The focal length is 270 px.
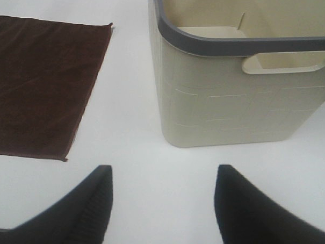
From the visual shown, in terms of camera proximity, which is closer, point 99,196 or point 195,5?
point 99,196

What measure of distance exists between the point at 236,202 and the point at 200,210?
27.6cm

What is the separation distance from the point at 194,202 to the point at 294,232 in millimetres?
302

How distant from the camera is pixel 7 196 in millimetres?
358

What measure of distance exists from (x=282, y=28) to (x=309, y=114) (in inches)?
6.36

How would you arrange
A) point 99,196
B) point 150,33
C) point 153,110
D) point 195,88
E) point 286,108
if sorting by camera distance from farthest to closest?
1. point 150,33
2. point 153,110
3. point 286,108
4. point 195,88
5. point 99,196

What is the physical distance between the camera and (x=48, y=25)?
1.882ft

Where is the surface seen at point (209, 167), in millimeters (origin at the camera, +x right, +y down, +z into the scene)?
(69, 66, 394)

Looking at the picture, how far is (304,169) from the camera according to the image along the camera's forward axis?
39.9cm

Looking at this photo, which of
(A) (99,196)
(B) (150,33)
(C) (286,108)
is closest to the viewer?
(A) (99,196)

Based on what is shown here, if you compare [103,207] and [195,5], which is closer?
[103,207]

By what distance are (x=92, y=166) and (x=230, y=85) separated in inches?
8.77

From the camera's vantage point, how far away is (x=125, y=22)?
0.598 metres

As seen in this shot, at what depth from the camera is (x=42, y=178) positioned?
37.4cm

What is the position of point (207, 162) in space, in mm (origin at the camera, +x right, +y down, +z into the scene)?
(66, 60, 398)

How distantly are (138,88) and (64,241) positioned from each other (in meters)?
0.425

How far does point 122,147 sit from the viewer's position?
40.7 cm

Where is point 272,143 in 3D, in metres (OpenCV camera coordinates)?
(0.173, 0.034, 0.424)

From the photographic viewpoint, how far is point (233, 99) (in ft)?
1.050

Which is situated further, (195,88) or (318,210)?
(318,210)

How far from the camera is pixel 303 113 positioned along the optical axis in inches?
13.88

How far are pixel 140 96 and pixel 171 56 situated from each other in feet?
0.685

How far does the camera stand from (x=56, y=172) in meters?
0.380
